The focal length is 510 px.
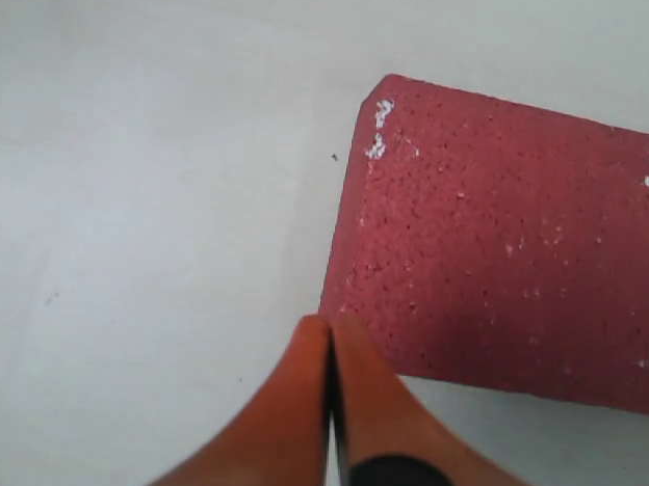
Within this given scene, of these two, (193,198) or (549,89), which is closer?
(193,198)

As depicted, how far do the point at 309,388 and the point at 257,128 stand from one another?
0.182m

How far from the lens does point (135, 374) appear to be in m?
0.237

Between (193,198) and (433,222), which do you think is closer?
(433,222)

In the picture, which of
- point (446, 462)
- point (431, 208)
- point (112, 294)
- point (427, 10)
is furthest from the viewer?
point (427, 10)

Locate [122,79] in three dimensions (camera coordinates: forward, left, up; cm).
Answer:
(23.7, 9.4, 7.6)

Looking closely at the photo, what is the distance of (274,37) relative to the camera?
248mm

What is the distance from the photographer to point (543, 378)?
0.690 ft

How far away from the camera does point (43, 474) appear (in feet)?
0.758

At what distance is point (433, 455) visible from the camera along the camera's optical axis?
66mm

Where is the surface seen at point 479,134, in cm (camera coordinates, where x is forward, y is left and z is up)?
(20.8, -6.3, 4.4)

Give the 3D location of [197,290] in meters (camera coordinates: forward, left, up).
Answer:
(0.241, 0.060, -0.022)

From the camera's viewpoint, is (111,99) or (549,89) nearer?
(111,99)

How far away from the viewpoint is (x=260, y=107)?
0.247 meters

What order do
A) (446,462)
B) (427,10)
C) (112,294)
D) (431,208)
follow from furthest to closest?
(427,10) > (112,294) > (431,208) > (446,462)

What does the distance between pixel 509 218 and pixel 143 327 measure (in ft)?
0.551

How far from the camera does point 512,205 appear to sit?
0.687 feet

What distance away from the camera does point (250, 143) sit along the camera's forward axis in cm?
24.6

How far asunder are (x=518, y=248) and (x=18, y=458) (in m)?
0.232

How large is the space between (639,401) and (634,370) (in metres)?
0.013

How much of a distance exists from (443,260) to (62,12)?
20.4cm

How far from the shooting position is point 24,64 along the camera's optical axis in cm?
23.1

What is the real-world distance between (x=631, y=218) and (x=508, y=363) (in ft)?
0.270
